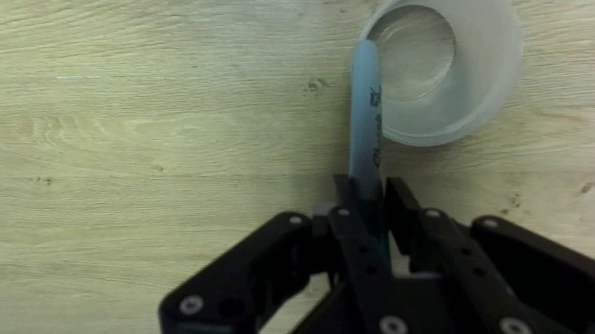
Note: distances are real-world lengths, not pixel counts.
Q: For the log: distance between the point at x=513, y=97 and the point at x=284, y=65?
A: Approximately 220 millimeters.
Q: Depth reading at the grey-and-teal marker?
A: Depth: 178 millimeters.
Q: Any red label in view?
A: No
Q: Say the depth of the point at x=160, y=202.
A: 378 millimeters, roughly.
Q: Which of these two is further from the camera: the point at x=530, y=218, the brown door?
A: I can't spot any brown door.
